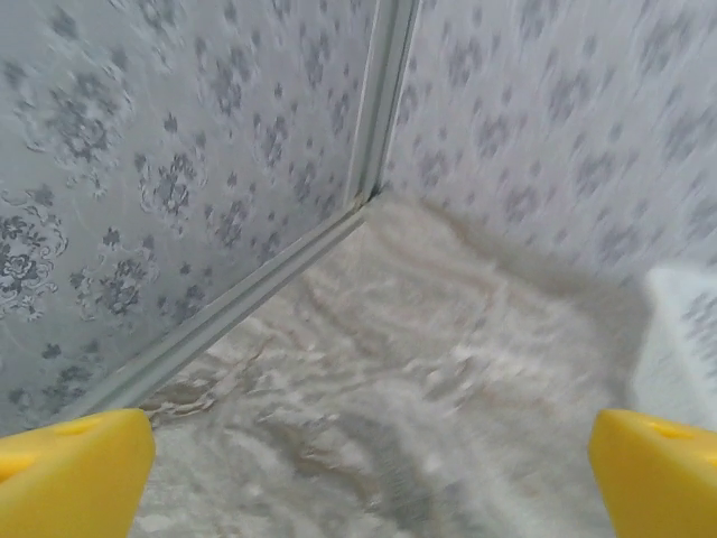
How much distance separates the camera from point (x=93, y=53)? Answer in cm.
About 23.3 cm.
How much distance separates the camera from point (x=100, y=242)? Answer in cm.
About 28.8 cm.
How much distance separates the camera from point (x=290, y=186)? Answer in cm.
About 46.7 cm.
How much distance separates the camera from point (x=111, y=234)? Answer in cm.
About 29.4 cm.
